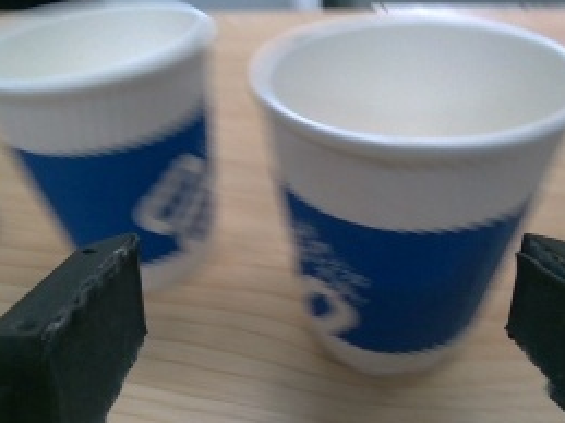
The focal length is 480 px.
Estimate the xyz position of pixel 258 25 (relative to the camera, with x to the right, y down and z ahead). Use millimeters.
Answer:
(-23, -179, 462)

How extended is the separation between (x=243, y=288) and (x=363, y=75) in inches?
3.58

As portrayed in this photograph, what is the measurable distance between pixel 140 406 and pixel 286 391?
4.7cm

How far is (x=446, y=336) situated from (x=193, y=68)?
0.358ft

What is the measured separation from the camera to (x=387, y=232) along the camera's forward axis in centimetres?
10.7

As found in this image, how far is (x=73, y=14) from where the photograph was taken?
179 mm

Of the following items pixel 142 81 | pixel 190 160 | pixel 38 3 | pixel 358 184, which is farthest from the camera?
pixel 38 3

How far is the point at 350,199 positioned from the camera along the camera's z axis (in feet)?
0.346

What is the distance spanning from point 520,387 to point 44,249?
0.648 feet

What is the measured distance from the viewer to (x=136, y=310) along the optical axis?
0.090 meters

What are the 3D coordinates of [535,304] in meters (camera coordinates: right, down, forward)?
(0.046, 0.017, 0.085)

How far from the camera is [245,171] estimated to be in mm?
254

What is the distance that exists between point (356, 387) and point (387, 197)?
7.6 cm

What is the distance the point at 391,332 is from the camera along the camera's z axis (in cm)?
13.1

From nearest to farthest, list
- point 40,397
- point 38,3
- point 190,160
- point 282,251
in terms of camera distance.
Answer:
1. point 40,397
2. point 190,160
3. point 282,251
4. point 38,3

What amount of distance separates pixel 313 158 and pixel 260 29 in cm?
38.0

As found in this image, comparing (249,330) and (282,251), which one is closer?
(249,330)

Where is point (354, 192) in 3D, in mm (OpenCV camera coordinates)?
(16, -4, 104)

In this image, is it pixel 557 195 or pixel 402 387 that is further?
pixel 557 195

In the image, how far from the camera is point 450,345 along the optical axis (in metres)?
0.143

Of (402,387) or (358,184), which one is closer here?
(358,184)

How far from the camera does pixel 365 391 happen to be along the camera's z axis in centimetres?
14.7

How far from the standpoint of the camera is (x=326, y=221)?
114mm
